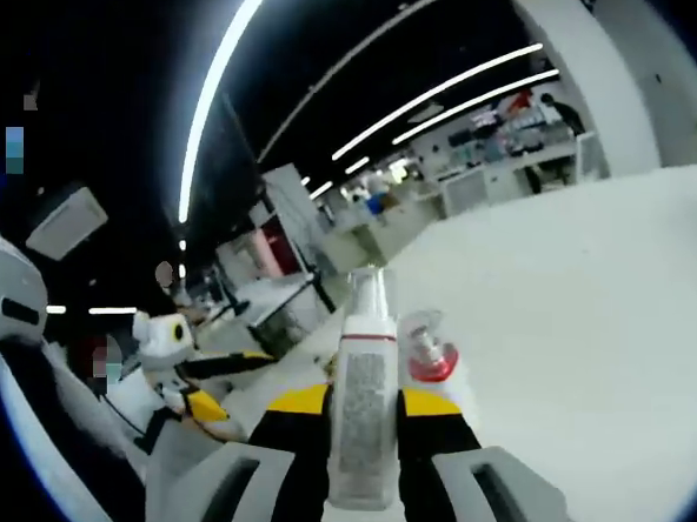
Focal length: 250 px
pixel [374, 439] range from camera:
3.2 in
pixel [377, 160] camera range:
194.8 in
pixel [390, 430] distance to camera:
3.3 in
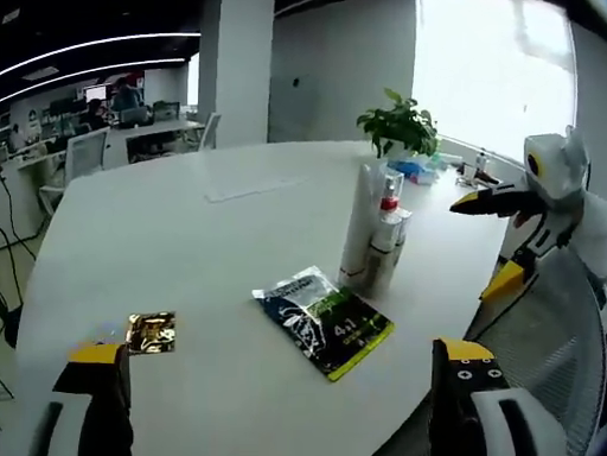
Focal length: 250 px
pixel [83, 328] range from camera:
8.4 in
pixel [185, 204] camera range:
21.9 in
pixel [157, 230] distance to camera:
17.5 in
